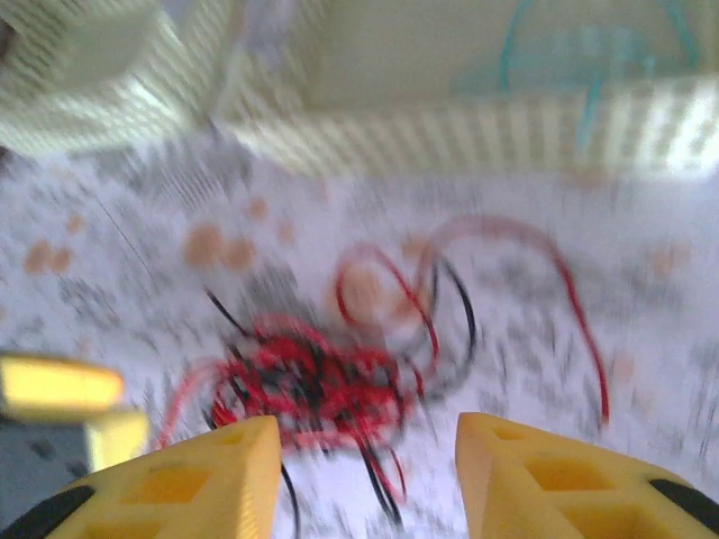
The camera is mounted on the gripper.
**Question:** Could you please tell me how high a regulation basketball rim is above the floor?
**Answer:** A regulation basketball rim is 10 feet, or about 3.05 metres, above the floor.

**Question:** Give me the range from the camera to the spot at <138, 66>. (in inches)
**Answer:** I'd say 12.9 inches.

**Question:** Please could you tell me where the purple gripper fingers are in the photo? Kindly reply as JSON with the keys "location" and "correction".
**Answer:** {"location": "along the bottom edge", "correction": "The gripper fingers are yellow-orange, not purple."}

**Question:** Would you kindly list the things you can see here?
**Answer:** I can see tangled wires, plastic baskets, a patterned surface, a yellow and dark grey object, and two gripper fingertips.

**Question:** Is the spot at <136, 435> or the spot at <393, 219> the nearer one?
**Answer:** The spot at <136, 435>.

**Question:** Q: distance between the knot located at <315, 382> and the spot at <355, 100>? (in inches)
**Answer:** Roughly 8.5 inches in a straight line.

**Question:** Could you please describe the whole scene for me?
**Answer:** A tangle of red and black wires lies on a pale, patterned surface, between the tips of a yellow-orange gripper. Behind it are light-coloured, ribbed plastic baskets, one with something teal in it, and a yellow and dark grey object sits at the left edge. The picture is rather blurry.

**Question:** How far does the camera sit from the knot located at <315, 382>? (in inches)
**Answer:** 10.7 inches or so.

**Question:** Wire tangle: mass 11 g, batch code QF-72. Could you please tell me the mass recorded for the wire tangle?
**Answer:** 11 g

